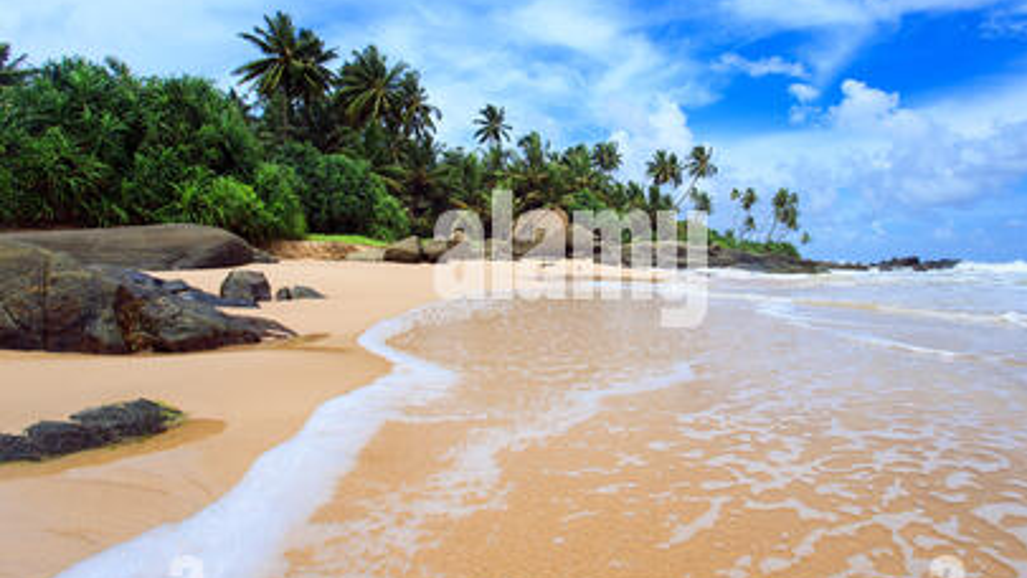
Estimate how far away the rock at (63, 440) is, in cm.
214.6
